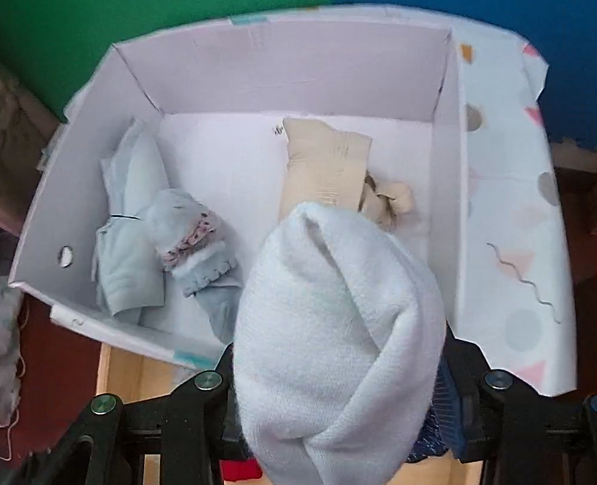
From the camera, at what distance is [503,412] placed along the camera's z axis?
63mm

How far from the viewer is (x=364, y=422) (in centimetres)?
7.0

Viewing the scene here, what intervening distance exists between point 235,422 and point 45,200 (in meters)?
0.276

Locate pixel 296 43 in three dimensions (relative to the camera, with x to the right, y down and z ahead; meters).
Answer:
(-0.006, -0.164, 0.271)

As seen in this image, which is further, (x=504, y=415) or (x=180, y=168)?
(x=180, y=168)

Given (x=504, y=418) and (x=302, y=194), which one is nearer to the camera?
(x=504, y=418)

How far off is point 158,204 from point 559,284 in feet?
1.063

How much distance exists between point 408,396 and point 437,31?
255 mm

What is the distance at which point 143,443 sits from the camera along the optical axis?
0.232 ft

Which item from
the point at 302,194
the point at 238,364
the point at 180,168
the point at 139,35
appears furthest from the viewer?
the point at 139,35

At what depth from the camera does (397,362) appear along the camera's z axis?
7.0cm

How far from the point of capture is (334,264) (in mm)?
80

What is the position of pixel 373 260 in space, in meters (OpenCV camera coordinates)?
(0.016, 0.004, 0.077)

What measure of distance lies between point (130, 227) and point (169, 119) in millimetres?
166

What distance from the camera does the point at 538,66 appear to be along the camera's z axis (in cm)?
33.8

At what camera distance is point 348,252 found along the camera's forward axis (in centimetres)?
7.8

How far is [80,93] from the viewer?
48.4cm

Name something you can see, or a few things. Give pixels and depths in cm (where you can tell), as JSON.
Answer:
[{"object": "pale pink box", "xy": [294, 76], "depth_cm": 30.4}, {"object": "patterned cloth", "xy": [508, 230]}]
